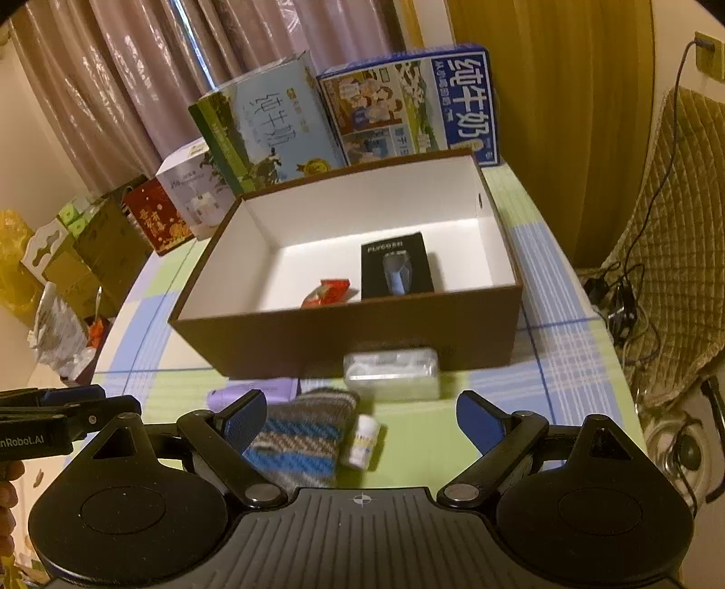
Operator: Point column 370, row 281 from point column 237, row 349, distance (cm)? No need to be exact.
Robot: 16 centimeters
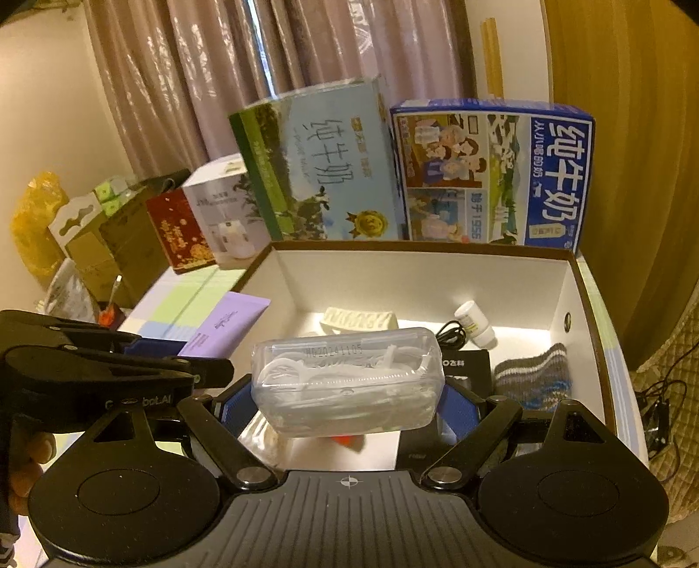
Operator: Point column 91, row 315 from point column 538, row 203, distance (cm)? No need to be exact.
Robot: 137 centimeters
